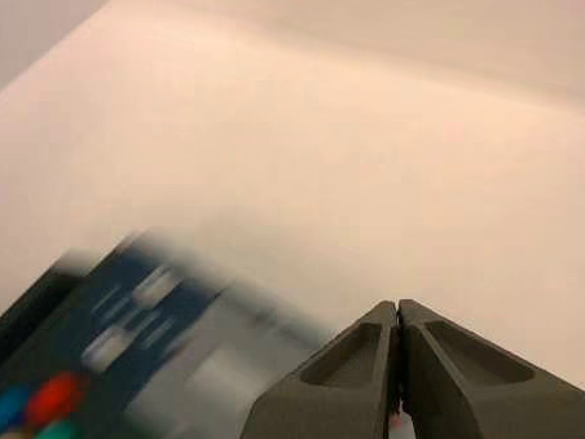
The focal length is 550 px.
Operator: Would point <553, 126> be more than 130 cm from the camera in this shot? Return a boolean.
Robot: false
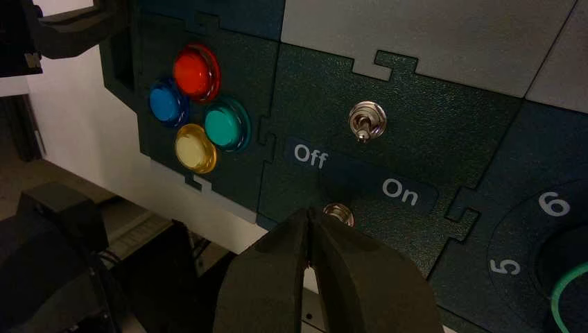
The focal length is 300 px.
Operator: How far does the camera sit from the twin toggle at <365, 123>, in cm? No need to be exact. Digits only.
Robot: 13
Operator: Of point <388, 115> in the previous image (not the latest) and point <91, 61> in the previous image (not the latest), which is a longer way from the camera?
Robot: point <91, 61> in the previous image (not the latest)
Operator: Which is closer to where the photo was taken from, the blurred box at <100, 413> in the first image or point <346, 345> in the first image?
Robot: point <346, 345> in the first image
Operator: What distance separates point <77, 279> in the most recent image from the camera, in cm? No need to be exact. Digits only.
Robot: 28
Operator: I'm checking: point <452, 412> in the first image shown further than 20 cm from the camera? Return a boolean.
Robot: false
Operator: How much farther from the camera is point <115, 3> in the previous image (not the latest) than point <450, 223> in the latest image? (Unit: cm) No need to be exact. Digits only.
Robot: 76
